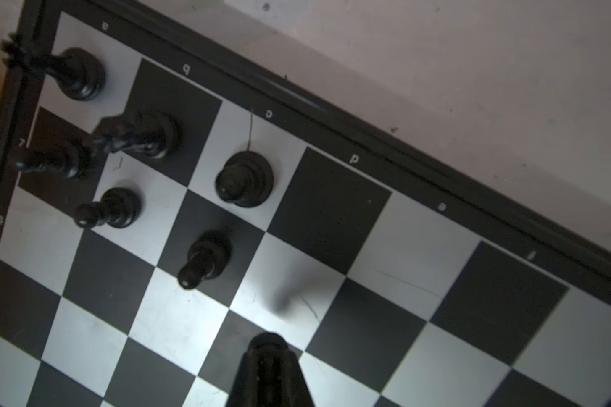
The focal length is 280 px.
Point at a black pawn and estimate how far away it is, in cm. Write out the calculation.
Location: (118, 209)
Edges: (107, 190), (107, 224)
Size in the image = 224 - 190 = 34 px
Physical size ~ 1.3 cm
Distance = focal length * physical size / size in the image = 280 * 1.3 / 34 = 10.7 cm
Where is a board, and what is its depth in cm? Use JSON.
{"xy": [462, 326], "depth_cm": 10.9}
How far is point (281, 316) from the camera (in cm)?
11.8
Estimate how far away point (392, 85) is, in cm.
11.8
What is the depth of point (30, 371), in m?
0.14
